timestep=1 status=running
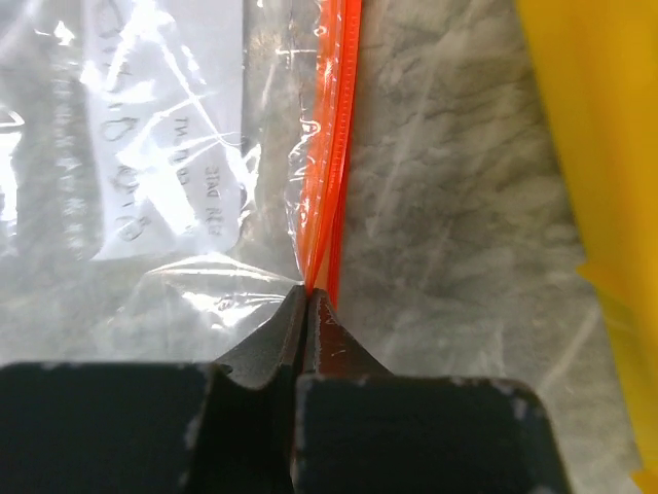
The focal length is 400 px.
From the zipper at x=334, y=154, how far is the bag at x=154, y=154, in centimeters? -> Around 6.8cm, point to point.
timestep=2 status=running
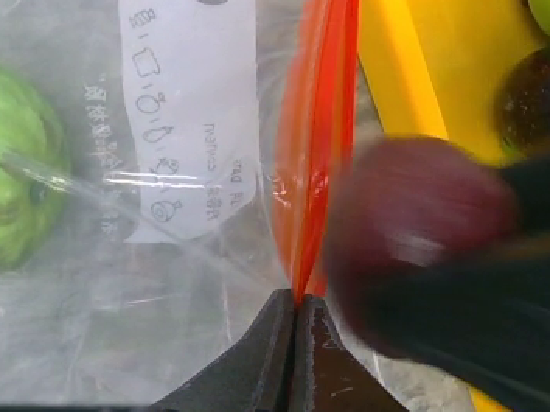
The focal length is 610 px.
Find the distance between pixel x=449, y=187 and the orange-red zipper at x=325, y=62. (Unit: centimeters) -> About 4.4cm.
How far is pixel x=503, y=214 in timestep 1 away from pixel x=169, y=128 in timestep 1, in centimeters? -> 13.2cm
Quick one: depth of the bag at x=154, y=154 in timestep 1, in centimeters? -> Estimated at 15.0cm.
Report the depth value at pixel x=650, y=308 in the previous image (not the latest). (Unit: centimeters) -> Pixel x=650, y=308 in the previous image (not the latest) sits about 10.6cm away.
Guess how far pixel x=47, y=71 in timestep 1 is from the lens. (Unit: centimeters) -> The camera is 13.9cm from pixel x=47, y=71 in timestep 1.
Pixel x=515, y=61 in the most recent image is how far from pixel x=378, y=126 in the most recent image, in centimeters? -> I get 9.8cm.
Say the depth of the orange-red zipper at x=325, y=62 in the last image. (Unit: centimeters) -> Its depth is about 15.2cm.
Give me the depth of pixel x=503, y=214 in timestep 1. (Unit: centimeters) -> About 15.9cm.
